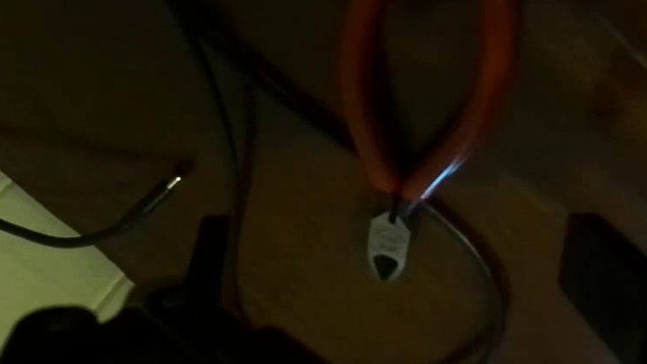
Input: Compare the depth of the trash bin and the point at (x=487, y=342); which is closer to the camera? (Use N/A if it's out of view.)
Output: N/A
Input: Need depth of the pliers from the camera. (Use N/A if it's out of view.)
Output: 7.1 inches
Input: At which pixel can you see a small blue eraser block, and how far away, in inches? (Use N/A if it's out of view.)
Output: N/A
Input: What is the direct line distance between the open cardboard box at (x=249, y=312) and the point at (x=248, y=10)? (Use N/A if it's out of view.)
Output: N/A
